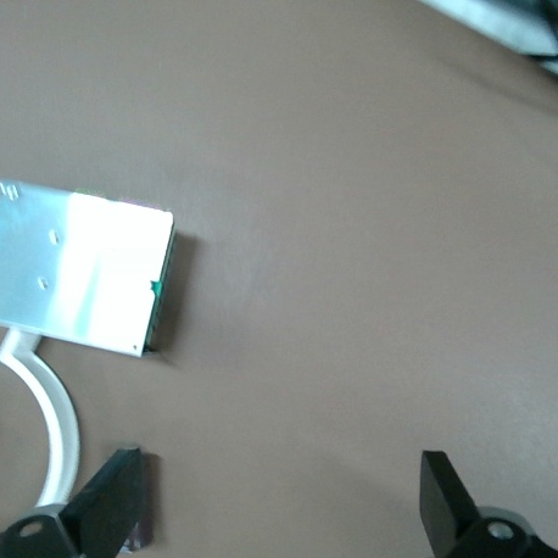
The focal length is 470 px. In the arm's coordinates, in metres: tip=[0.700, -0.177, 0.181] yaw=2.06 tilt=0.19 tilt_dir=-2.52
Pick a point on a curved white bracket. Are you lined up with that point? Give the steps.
Curved white bracket: pixel (16, 353)
Spot straight below the gripper: (304, 408)
Error right in the picture ~ -0.206 m
Error up in the picture ~ 0.044 m
Picture right, in the arm's axes = (cos(yaw), sin(yaw)) = (cos(2.06), sin(2.06)) = (-0.470, 0.883)
Picture up, in the arm's axes = (-sin(yaw), cos(yaw)) = (-0.883, -0.470)
Move = error right * picture right + error up * picture up = -0.206 * (-0.470, 0.883) + 0.044 * (-0.883, -0.470) = (0.058, -0.203) m
New position = tip + move = (0.700, -0.177) + (0.058, -0.203) = (0.758, -0.380) m
Distance to move = sqrt(0.058**2 + (-0.203)**2) = 0.211 m
Lined up (within 0.02 m)? 0.211 >= 0.02, so no
